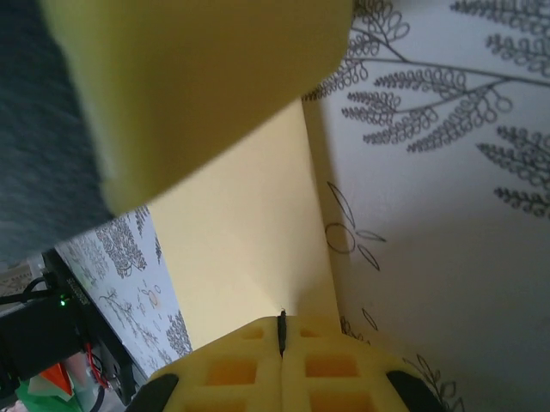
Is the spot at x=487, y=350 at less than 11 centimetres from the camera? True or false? True.
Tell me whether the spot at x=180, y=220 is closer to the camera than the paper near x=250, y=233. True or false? False.
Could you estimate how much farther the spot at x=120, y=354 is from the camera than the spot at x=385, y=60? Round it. 22 centimetres.
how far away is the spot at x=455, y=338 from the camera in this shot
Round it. 7 centimetres.
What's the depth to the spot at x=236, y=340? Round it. 8 centimetres.
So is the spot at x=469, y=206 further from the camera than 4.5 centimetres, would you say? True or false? True.
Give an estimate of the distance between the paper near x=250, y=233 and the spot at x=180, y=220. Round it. 4 centimetres.
